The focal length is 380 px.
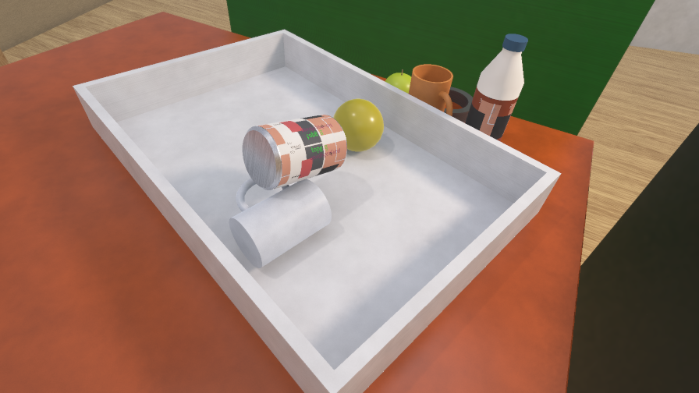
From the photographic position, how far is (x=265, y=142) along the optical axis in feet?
1.326

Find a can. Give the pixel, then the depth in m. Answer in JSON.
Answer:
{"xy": [293, 150], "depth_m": 0.412}

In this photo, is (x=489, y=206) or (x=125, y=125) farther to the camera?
(x=125, y=125)

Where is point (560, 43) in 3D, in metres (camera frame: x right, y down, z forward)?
(0.472, -0.343, 0.841)

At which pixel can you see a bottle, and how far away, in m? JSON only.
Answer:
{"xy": [498, 89], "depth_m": 0.532}

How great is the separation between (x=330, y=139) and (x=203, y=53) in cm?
38.8

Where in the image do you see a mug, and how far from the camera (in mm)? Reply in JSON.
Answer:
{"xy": [278, 221], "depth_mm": 419}

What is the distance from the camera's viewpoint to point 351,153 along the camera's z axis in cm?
61.4

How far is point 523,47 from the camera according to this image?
0.506 m

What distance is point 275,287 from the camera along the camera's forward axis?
0.427m

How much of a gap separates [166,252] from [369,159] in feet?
1.052

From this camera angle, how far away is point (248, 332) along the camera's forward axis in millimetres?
391

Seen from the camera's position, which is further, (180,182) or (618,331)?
(618,331)

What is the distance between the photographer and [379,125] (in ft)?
1.883

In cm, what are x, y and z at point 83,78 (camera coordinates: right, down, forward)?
(-52.6, -23.3, 74.2)

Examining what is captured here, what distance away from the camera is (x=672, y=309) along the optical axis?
473 millimetres

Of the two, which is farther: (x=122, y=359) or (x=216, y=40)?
(x=216, y=40)

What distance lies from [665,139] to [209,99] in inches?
100.01

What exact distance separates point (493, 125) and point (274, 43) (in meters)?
0.471

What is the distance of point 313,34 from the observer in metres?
1.135
